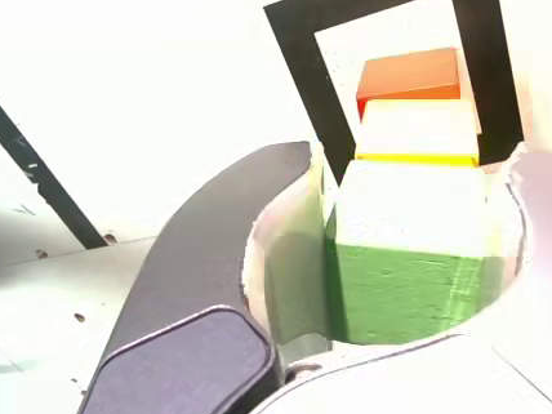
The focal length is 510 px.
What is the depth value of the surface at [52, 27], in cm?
about 26.0 centimeters
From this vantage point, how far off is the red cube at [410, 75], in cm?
about 20.1 centimeters
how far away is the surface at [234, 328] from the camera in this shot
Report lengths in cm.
about 7.2 centimeters
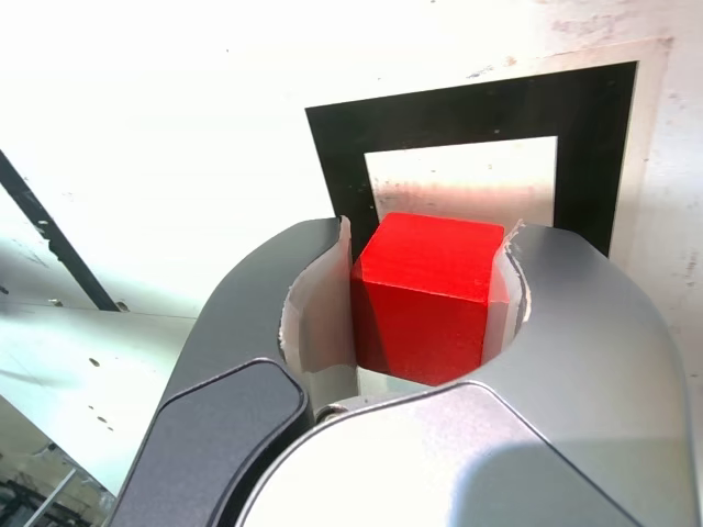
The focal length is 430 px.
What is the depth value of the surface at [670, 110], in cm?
about 11.5 centimeters
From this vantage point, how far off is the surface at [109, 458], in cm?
about 49.8 centimeters
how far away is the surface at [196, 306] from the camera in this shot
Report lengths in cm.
about 24.3 centimeters
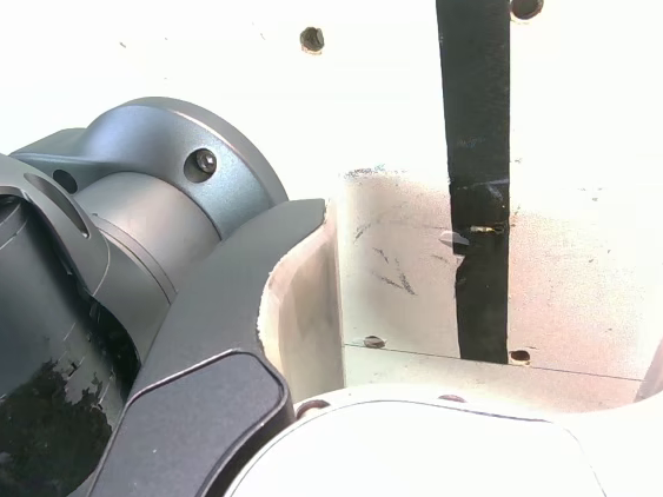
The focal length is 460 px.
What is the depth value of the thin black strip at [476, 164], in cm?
about 15.6 centimeters
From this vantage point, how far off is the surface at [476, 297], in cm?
about 18.7 centimeters
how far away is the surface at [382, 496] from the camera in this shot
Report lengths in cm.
about 5.4 centimeters
